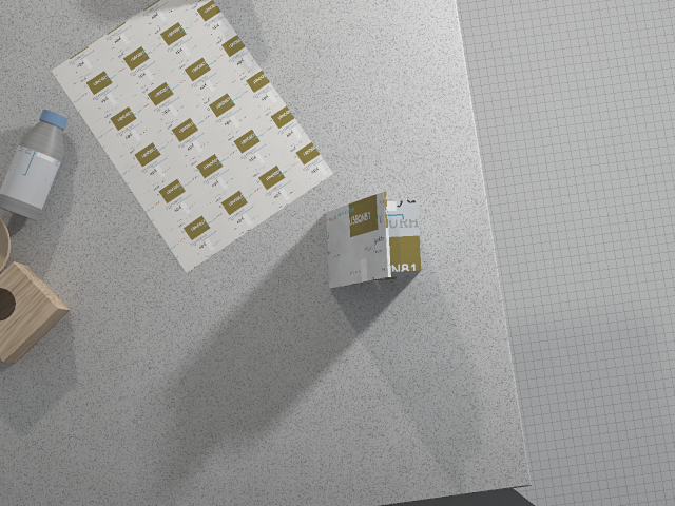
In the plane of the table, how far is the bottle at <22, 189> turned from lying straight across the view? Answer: 70°
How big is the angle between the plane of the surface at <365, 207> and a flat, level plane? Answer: 63°
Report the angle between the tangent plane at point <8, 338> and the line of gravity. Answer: 90°
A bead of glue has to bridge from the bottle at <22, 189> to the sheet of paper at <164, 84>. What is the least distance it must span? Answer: 2.1 cm
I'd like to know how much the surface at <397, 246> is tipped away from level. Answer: 0°
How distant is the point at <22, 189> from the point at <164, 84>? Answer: 20.8 cm
